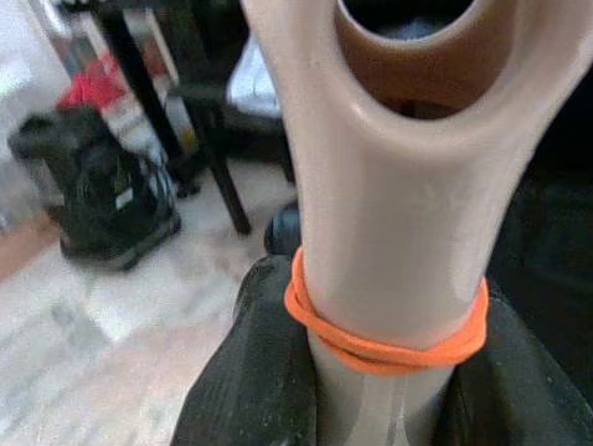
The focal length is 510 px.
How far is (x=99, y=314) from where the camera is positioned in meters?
1.326

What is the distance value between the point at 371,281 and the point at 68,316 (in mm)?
1450

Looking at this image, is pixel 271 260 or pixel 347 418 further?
pixel 271 260

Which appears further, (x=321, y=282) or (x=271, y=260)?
(x=271, y=260)

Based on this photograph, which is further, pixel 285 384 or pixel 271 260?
pixel 271 260

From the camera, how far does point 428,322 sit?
0.186 ft

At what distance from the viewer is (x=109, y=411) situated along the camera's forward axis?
1.077 metres

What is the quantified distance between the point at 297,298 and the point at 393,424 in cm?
2.4

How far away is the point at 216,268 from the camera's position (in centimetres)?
135.0

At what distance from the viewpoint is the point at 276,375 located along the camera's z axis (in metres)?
0.064

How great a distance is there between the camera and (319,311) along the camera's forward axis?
6.1cm

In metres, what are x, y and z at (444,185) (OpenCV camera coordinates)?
(0.016, -0.004, 0.055)

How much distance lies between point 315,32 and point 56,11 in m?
1.456

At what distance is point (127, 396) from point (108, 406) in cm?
4.2

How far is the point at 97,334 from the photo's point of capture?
127.1 centimetres

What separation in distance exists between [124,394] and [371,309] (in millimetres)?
1170

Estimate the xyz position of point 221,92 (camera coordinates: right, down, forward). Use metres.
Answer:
(-0.151, -0.265, 1.056)

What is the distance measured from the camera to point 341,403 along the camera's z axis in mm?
68

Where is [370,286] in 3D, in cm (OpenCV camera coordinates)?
(0.8, 0.7, 5.5)

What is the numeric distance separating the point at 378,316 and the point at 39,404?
4.243 ft

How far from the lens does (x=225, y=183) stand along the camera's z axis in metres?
1.314
